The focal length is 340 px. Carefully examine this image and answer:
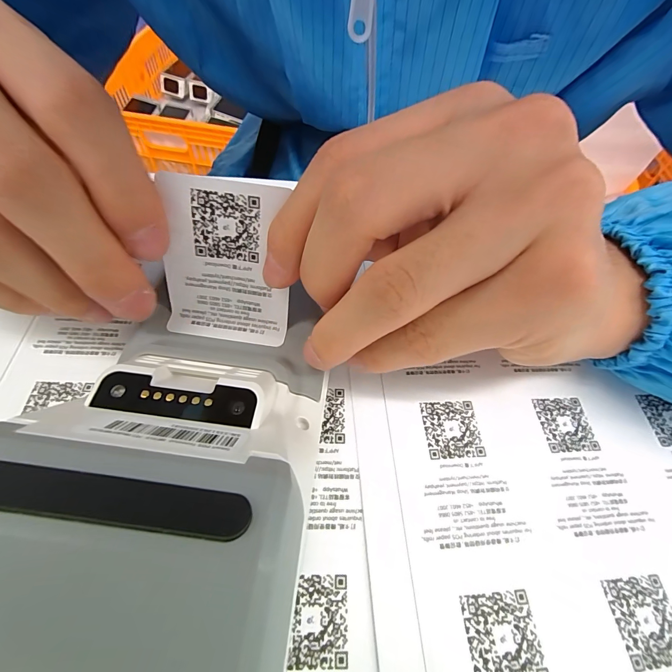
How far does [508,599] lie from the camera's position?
10.7 centimetres

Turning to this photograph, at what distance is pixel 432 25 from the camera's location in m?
0.158

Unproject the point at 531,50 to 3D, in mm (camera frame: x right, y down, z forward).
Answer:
(100, -145, 175)

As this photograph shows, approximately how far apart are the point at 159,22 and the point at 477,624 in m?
0.343

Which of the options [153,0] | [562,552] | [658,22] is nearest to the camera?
[562,552]

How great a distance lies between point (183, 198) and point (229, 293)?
0.034 meters

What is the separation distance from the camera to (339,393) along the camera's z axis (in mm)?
140

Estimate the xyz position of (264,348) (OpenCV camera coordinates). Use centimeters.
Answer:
(-2.7, 0.5, 12.8)

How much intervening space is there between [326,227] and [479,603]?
121 mm

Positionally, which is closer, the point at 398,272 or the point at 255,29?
the point at 398,272

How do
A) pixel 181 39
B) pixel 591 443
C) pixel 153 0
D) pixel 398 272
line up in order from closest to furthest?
pixel 398 272 < pixel 591 443 < pixel 153 0 < pixel 181 39

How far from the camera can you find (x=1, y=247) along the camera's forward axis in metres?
0.094

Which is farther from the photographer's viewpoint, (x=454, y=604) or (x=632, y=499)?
(x=632, y=499)

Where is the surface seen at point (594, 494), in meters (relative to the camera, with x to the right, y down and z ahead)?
(0.096, 0.059, 0.128)

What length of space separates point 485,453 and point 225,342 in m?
0.106

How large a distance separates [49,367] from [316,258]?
0.120 meters

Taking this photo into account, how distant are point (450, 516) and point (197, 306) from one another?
0.118m

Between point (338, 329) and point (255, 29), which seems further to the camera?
point (255, 29)

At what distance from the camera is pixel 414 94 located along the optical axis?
0.626 ft

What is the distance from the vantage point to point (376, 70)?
18.3 centimetres

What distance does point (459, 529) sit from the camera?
0.116 metres

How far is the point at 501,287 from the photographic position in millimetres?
87

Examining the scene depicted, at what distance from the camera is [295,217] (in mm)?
101
